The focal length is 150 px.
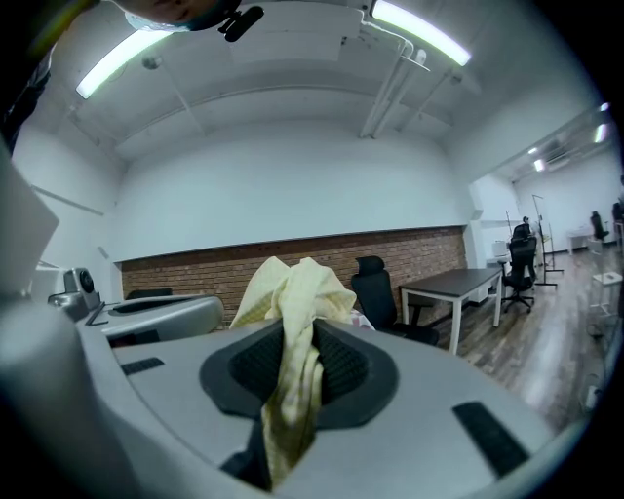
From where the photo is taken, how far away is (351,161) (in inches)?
58.32

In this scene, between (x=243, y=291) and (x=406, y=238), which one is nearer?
(x=243, y=291)

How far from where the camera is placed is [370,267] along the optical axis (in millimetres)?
1229

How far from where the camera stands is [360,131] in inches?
59.05

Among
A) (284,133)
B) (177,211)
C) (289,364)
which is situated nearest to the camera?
(289,364)

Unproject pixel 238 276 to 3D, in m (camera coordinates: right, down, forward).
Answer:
(-0.664, 0.246, 1.398)

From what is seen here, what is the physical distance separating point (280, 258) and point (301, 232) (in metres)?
0.341

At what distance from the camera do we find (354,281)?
1136 mm

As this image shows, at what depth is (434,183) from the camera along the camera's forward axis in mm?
1579

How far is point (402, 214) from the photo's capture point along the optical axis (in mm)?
1475

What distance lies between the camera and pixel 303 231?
4.476 feet

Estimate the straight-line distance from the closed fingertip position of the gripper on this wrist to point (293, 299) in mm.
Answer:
17

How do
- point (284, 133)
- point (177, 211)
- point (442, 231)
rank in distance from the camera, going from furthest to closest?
point (442, 231) → point (284, 133) → point (177, 211)

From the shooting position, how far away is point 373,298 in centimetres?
113.9

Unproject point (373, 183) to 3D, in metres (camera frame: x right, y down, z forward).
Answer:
(0.774, -0.762, 1.478)

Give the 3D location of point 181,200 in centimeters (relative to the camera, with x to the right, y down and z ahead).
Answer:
(-133.7, -56.2, 128.6)

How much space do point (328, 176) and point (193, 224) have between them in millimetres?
1469

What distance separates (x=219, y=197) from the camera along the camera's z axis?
132.4 centimetres

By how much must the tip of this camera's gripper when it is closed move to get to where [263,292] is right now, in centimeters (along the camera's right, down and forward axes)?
(-2.8, -1.7, 1.7)

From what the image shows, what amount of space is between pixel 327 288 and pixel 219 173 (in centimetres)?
175.7

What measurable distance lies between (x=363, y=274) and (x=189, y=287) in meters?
1.747

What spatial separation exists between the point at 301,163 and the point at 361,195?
0.715m

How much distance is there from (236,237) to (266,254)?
1.105 ft

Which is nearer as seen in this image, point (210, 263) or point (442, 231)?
point (210, 263)

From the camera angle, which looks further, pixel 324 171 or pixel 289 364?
pixel 324 171

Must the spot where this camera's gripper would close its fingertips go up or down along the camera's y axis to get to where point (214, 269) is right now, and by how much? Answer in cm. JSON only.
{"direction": "down", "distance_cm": 13.0}

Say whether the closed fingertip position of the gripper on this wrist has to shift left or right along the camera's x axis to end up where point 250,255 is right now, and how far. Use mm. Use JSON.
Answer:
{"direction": "left", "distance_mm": 540}
